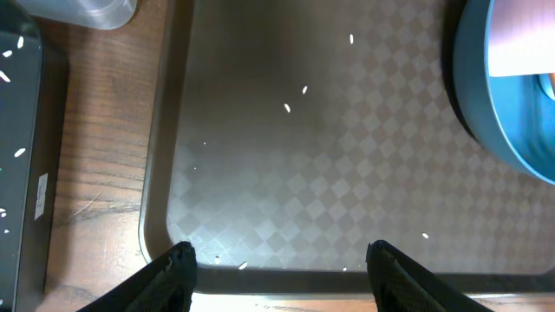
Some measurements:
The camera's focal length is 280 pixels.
remaining stroke from the jaw tips to the brown tray at <284, 183>: 10.1 cm
hand lateral shift for the brown tray at <284, 183>: right by 0.4 cm
